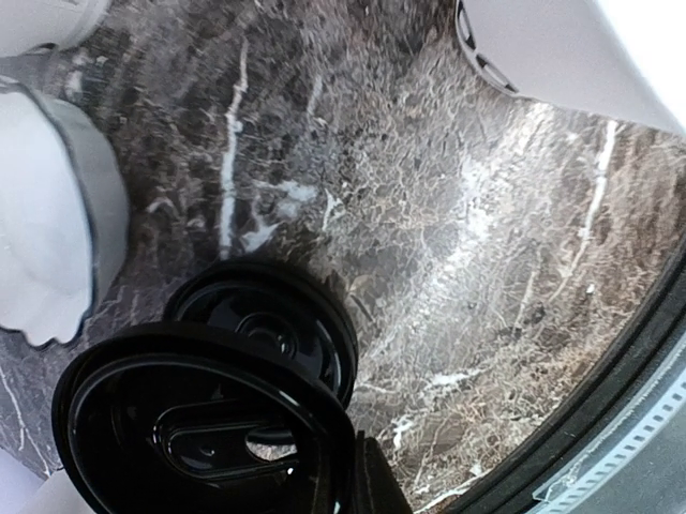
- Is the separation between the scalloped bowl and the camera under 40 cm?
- yes
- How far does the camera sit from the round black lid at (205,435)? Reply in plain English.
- The depth is 9.8 cm.
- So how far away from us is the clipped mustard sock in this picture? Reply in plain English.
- No clipped mustard sock in view, so I can't say.
